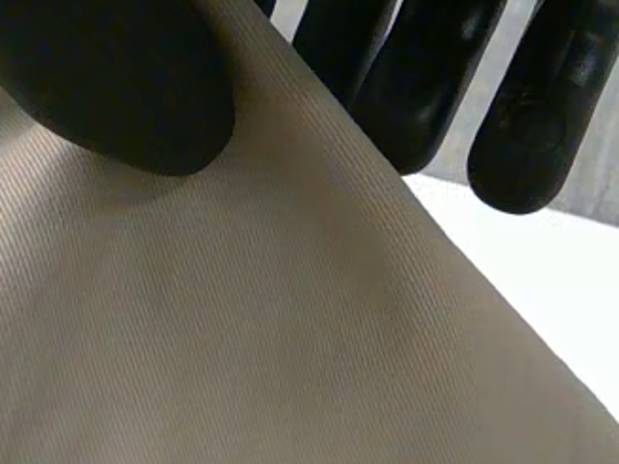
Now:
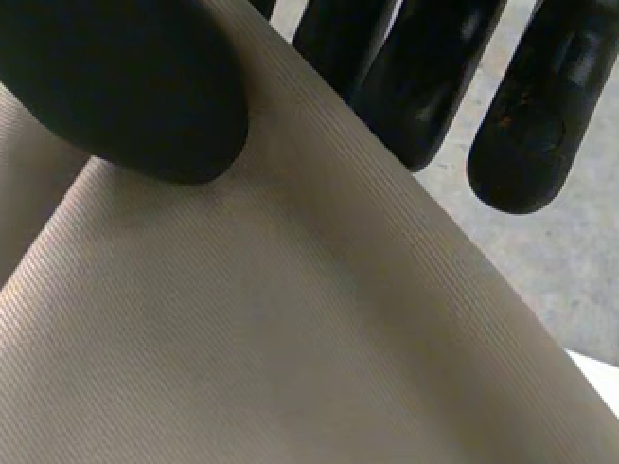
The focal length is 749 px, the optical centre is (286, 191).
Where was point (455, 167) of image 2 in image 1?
hidden
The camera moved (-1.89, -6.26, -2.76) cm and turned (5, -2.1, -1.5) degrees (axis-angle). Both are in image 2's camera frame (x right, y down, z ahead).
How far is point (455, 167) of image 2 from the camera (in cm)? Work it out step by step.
In image 1: hidden, so can't triangulate
Depth ≈ 64.3 cm
